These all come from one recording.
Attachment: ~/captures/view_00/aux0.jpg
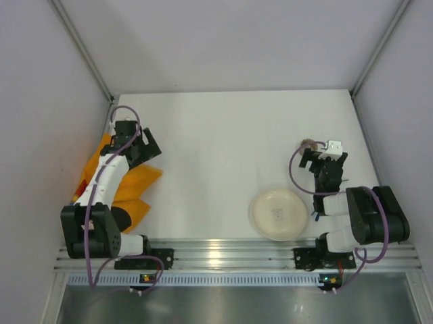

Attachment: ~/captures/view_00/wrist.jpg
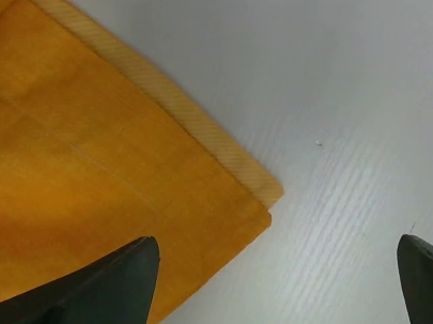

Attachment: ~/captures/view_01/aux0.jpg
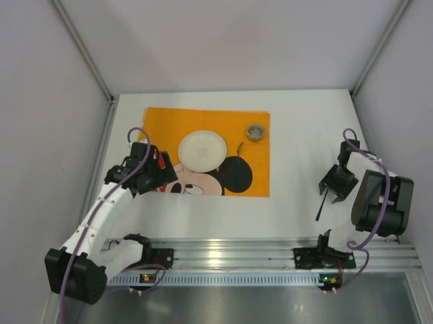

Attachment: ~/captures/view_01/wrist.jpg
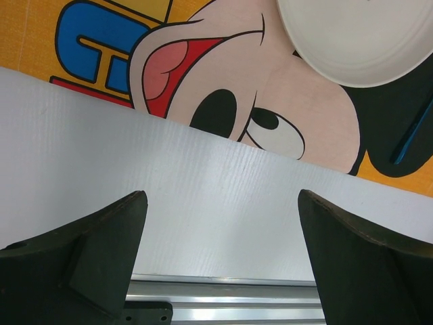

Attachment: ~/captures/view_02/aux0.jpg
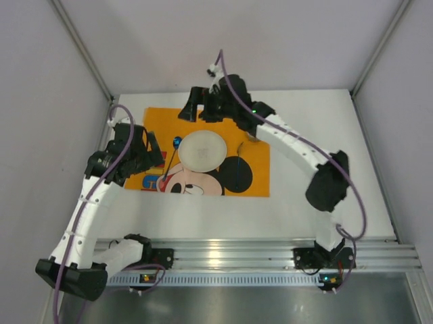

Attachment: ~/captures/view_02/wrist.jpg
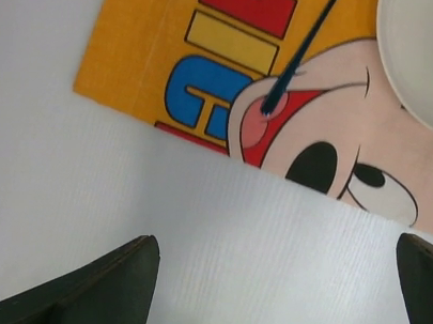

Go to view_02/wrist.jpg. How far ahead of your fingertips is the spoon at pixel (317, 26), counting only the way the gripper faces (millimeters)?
Looks like 243 mm.
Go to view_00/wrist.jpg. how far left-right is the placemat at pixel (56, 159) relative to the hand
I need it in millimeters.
About 112 mm to the left, I think.
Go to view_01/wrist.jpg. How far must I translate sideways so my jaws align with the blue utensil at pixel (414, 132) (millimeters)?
For the blue utensil at pixel (414, 132): 231 mm to the right.
